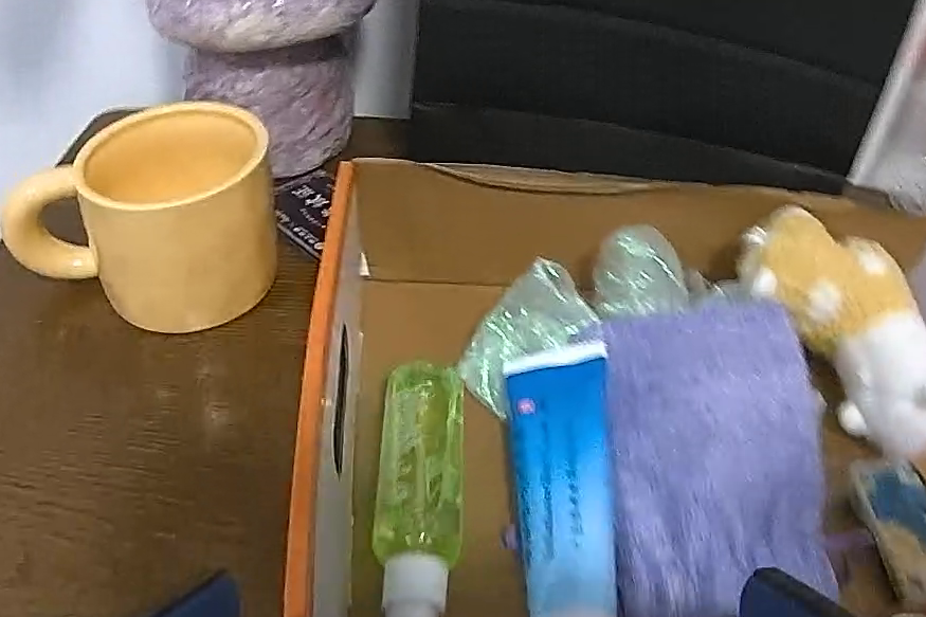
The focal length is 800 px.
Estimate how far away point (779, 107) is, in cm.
38.9
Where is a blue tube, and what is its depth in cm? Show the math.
Location: (559, 484)
Edges: (513, 495), (614, 490)
Apparent size = √((614 − 513)² + (495 − 490)²) = 101 px
Actual size ≈ 3.8 cm
Depth = focal length × actual size ÷ apparent size = 800 × 3.8 ÷ 101 = 30.1 cm
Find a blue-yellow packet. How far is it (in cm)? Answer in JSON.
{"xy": [906, 527], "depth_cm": 30.9}
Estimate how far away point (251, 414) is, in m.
0.333
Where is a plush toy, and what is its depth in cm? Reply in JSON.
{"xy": [860, 326], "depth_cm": 35.2}
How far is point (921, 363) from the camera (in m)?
0.334
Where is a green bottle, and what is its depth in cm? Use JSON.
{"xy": [416, 452], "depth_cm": 31.1}
